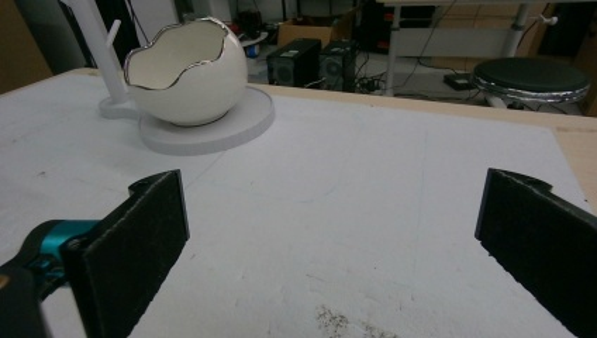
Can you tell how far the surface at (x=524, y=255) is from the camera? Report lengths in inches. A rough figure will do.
About 3 inches
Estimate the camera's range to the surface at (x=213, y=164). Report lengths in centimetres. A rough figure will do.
About 31 centimetres
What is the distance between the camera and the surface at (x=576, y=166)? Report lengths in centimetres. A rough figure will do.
About 30 centimetres
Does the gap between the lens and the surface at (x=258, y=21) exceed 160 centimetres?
Yep
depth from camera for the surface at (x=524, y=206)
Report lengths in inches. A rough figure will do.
About 3 inches
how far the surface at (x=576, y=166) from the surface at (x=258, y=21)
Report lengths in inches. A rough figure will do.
About 125 inches
